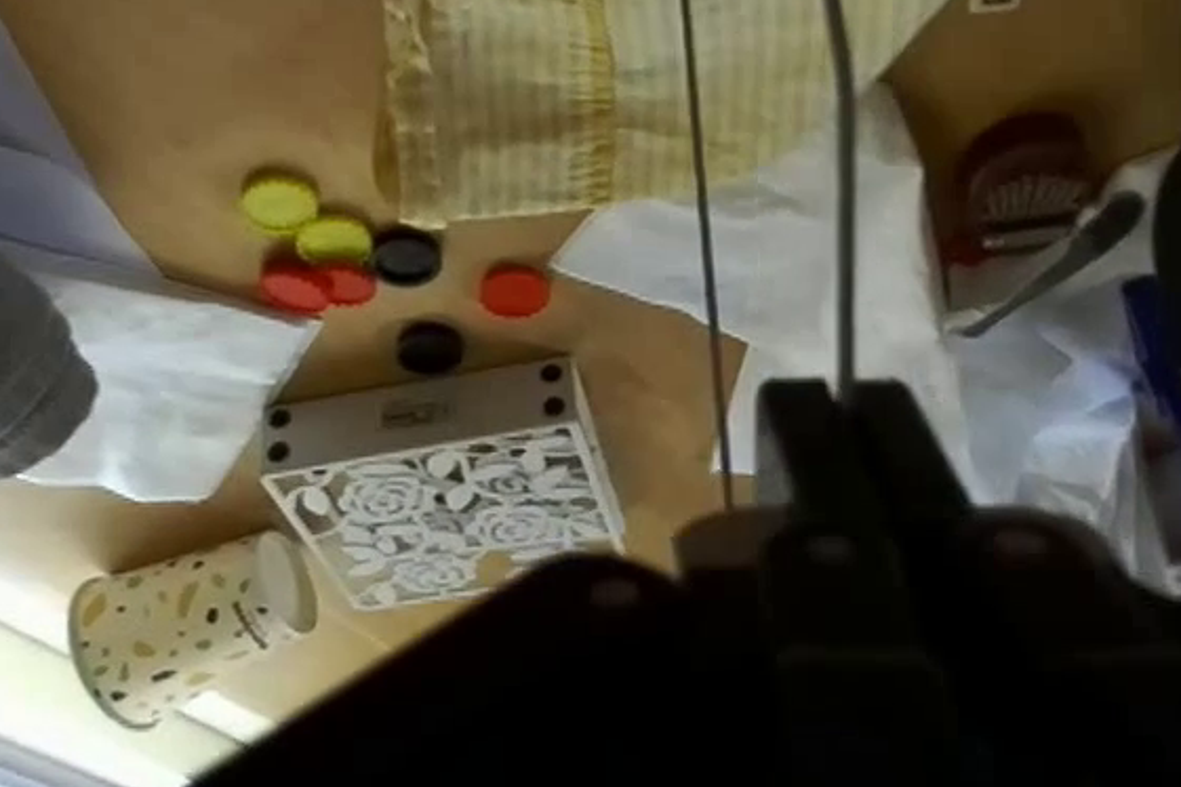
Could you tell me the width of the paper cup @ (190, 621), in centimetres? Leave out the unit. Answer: 6.8
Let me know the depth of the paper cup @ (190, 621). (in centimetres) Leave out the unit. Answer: 78.6
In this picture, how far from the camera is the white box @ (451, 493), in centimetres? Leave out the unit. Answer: 74.4
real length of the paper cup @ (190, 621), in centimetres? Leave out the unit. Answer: 12.6
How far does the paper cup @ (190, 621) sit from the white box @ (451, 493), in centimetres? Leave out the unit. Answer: 15.9
